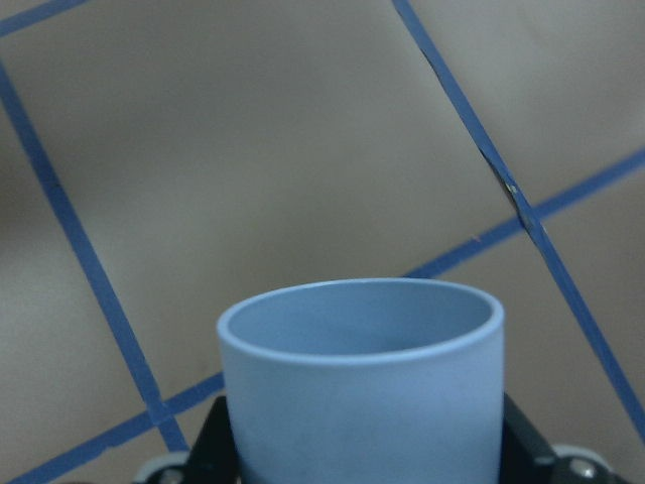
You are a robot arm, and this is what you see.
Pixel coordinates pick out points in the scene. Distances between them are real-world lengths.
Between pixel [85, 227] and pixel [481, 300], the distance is 21.5 cm.
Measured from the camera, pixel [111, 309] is 25.6 cm away.
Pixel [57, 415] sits 24.5 cm from the camera.
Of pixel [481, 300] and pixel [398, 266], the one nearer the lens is pixel [481, 300].
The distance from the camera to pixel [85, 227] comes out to 26.1 cm.
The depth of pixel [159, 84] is 27.7 cm.
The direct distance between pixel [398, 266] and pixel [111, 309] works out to 16.2 cm.
